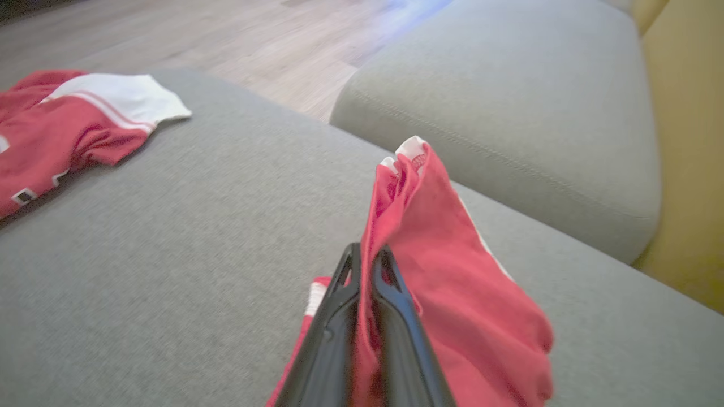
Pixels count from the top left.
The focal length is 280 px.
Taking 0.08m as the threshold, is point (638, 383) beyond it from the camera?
Yes
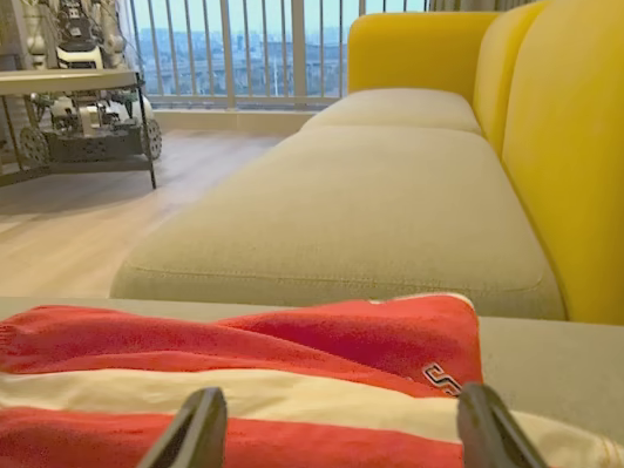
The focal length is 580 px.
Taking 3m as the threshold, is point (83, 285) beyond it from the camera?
No
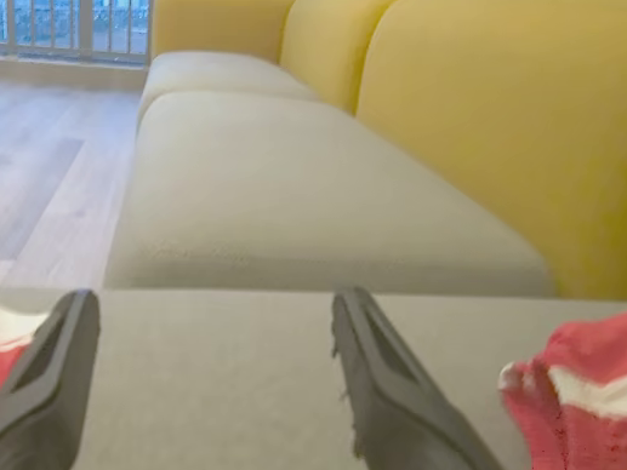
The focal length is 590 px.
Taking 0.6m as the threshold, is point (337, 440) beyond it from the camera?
No
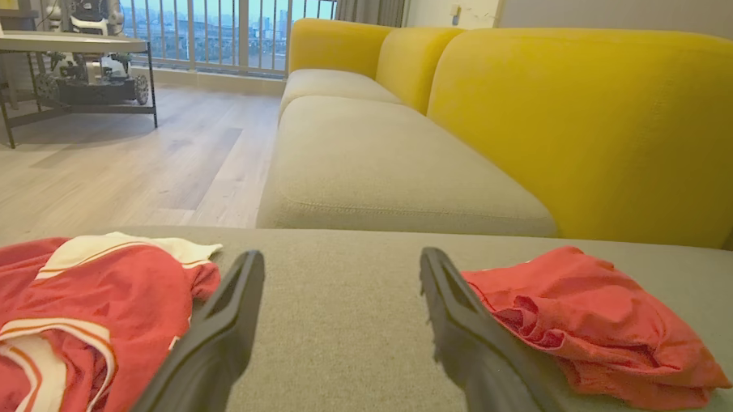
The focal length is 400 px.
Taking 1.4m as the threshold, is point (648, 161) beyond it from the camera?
No
